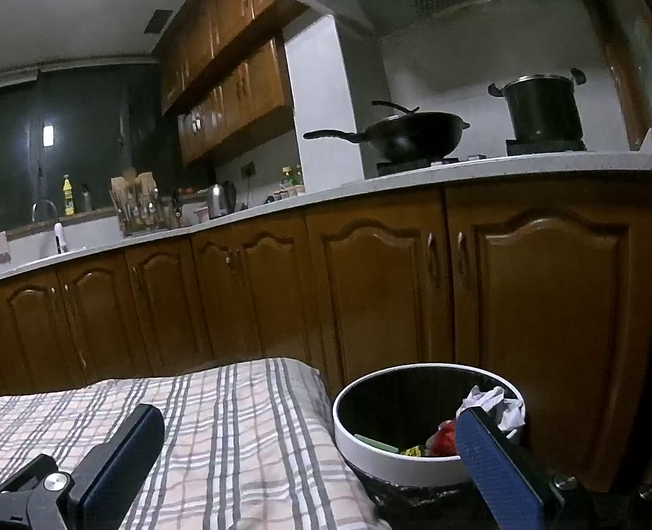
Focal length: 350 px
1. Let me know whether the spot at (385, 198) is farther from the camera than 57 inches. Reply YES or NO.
NO
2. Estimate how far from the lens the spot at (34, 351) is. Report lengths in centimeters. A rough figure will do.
99
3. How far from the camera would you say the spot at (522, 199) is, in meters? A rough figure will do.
0.55
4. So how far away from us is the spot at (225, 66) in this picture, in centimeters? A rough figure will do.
152
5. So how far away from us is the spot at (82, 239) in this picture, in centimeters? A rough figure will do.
148
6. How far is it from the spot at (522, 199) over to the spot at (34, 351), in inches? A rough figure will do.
63
